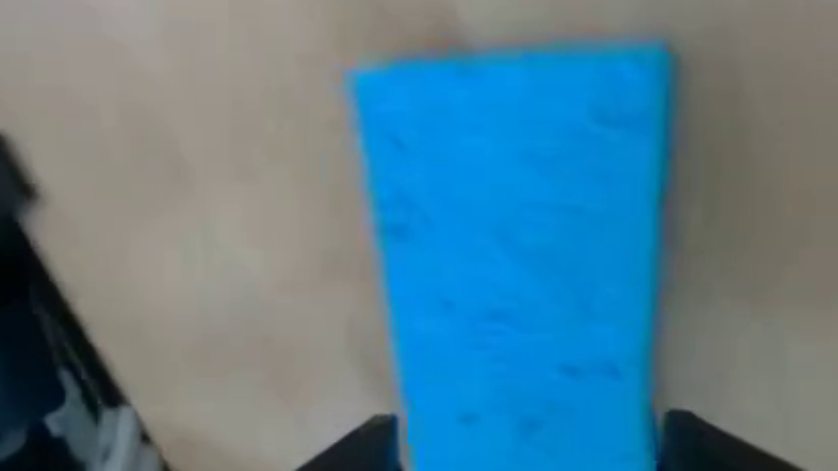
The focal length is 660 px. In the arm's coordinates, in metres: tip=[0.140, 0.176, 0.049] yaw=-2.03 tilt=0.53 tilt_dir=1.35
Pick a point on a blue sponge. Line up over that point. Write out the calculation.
Blue sponge: pixel (512, 137)
Where the gripper would land: (585, 359)
Error right in the picture ≈ -0.018 m
Error up in the picture ≈ 0.043 m
Picture right, in the arm's axes = (cos(yaw), sin(yaw)) = (cos(-2.03), sin(-2.03)) = (-0.443, -0.896)
Picture up, in the arm's axes = (-sin(yaw), cos(yaw)) = (0.896, -0.443)
Move = error right * picture right + error up * picture up = -0.018 * (-0.443, -0.896) + 0.043 * (0.896, -0.443) = (0.047, -0.003) m
New position = tip + move = (0.140, 0.176) + (0.047, -0.003) = (0.187, 0.173) m
Distance to move = sqrt(0.047^2 + (-0.003)^2) = 0.047 m
Lined up before the move (within 0.02 m)? 0.047 >= 0.02, so no
